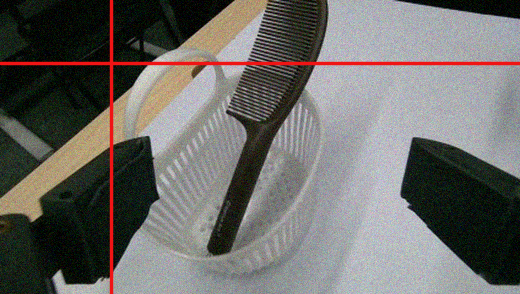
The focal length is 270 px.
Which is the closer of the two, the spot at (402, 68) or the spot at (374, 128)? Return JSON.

{"estimate": "spot at (374, 128)"}

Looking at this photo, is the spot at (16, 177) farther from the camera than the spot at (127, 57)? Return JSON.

{"estimate": false}

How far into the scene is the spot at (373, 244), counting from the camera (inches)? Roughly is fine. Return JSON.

{"estimate_in": 8}

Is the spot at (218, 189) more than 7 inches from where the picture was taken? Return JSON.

{"estimate": true}

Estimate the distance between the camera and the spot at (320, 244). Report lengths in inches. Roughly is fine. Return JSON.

{"estimate_in": 9}

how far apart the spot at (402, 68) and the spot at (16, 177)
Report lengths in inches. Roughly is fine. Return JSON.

{"estimate_in": 57}

